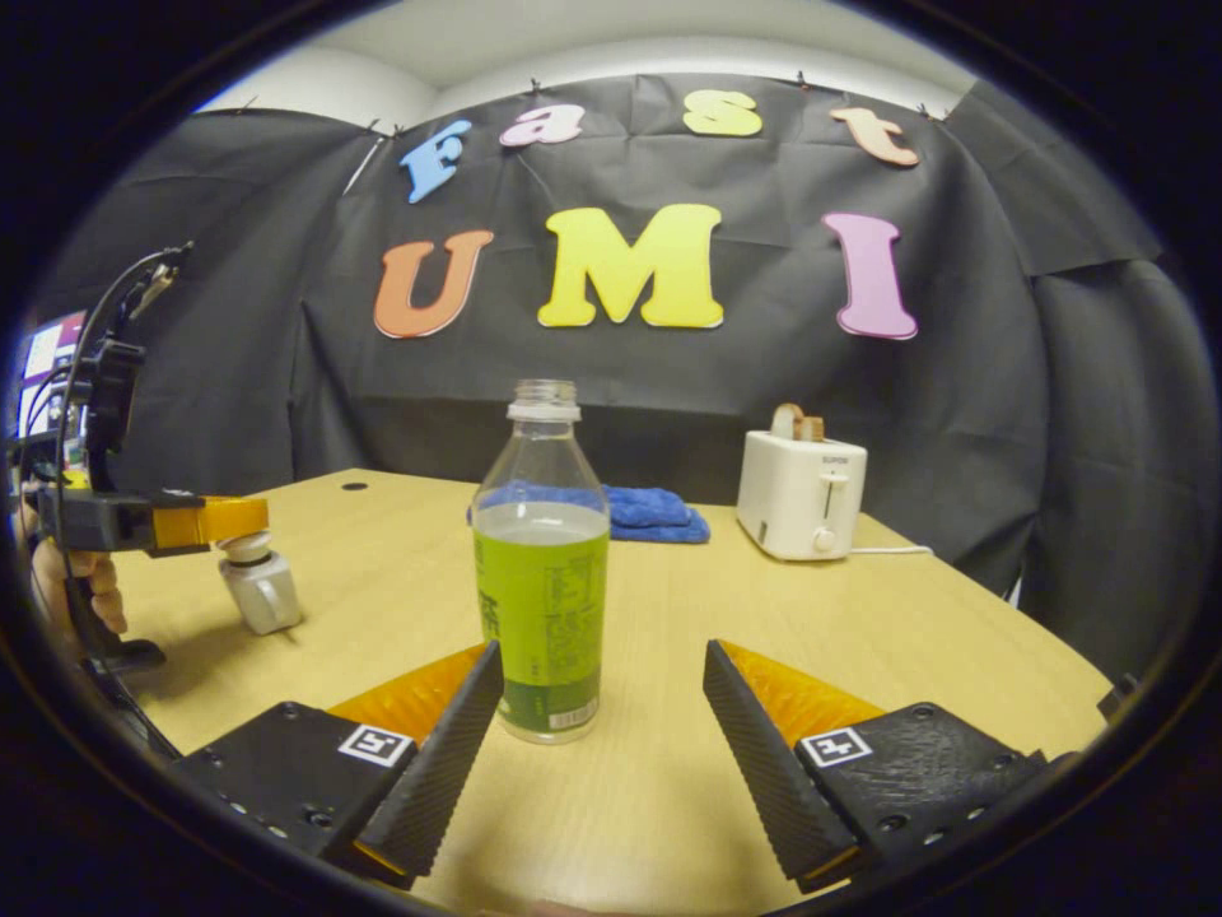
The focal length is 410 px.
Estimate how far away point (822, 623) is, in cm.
30.1
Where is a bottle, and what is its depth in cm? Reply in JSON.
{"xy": [541, 501], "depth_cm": 15.7}
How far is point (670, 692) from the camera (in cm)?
22.0
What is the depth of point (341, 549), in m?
0.401
